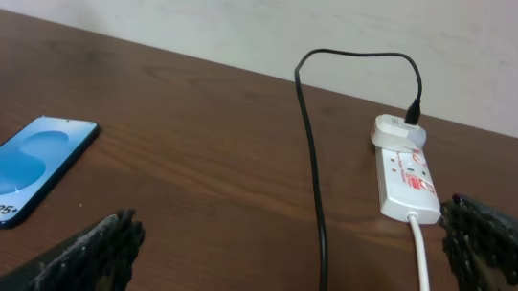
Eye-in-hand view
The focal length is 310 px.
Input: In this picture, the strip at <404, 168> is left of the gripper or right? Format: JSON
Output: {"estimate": "right"}
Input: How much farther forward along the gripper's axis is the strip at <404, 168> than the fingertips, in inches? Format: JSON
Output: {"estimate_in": 10.2}
